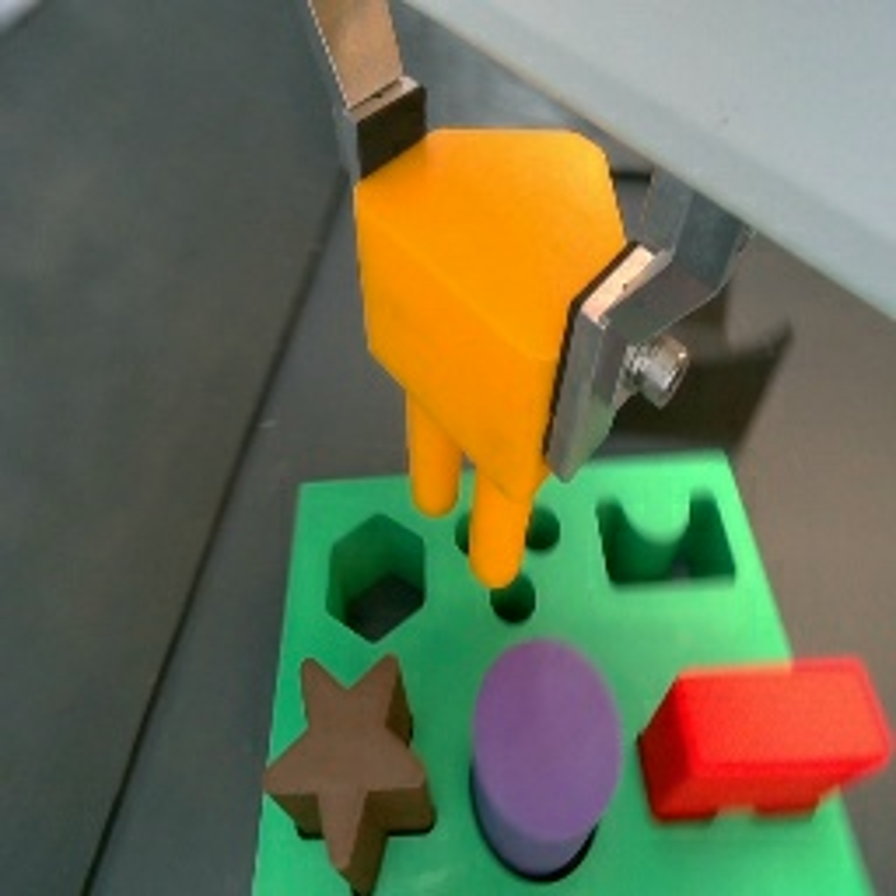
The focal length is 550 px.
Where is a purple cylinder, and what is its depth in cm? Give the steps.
Location: (540, 754)
Edge pixels: (474, 757), (621, 757)
Apparent size = 621 - 474 = 147 px
Physical size ≈ 4.8 cm
Distance = focal length * physical size / apparent size = 550 * 4.8 / 147 = 18.0 cm
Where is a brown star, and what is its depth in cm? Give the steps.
Location: (344, 754)
Edge pixels: (264, 793), (414, 758)
Apparent size = sqrt((414 - 264)^2 + (793 - 758)^2) = 154 px
Physical size ≈ 5.0 cm
Distance = focal length * physical size / apparent size = 550 * 5.0 / 154 = 17.9 cm
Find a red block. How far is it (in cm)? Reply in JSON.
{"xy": [761, 740], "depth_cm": 17.6}
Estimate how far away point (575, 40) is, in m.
0.074
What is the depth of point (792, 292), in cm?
41.7
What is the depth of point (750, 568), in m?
0.259
